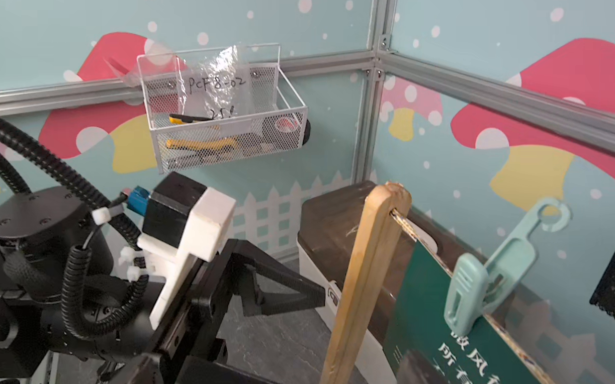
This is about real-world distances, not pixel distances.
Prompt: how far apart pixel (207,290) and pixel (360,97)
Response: approx 661 mm

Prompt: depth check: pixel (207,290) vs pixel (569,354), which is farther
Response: Pixel (569,354) is farther.

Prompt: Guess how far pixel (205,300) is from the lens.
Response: 216 mm from the camera.

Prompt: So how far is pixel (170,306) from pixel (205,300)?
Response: Just about 22 mm.

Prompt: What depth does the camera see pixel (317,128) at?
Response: 784 mm or so.

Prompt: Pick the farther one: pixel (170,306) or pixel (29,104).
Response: Pixel (29,104) lies farther out.

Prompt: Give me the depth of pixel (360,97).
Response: 799 mm or so.

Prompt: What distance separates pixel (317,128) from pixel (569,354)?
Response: roughly 567 mm

